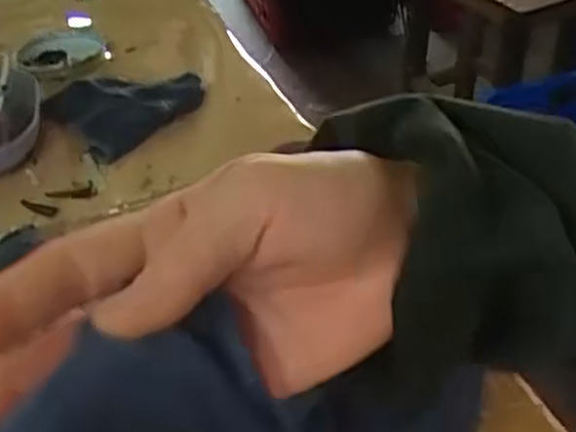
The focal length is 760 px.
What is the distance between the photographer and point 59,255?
21.8 centimetres

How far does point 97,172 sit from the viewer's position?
0.587 metres

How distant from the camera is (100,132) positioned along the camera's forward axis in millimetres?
596

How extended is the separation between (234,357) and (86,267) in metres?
0.052

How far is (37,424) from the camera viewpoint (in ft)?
0.665

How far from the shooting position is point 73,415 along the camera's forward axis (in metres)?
0.207

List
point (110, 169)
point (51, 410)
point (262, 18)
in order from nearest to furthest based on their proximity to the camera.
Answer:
1. point (51, 410)
2. point (110, 169)
3. point (262, 18)

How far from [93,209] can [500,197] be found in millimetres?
380

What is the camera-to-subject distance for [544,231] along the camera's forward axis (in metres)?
0.231

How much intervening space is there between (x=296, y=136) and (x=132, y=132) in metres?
0.133

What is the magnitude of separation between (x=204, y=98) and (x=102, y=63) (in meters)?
0.131

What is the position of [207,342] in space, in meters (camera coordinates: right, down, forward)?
(-0.024, 0.038, 0.230)

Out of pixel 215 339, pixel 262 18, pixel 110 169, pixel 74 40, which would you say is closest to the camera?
pixel 215 339

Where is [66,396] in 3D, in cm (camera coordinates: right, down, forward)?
(-5.9, 4.8, 20.7)

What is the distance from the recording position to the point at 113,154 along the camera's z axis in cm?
59.6

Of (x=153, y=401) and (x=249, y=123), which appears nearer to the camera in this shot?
(x=153, y=401)

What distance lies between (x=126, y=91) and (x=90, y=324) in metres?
0.448

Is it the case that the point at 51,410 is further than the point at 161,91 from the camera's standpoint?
No

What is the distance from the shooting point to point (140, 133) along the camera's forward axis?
60.7cm

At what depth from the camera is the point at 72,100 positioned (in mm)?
629

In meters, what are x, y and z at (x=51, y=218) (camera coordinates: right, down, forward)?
(-0.167, 0.002, 0.545)

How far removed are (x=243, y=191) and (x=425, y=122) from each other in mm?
62

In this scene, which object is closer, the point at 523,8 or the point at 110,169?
the point at 110,169
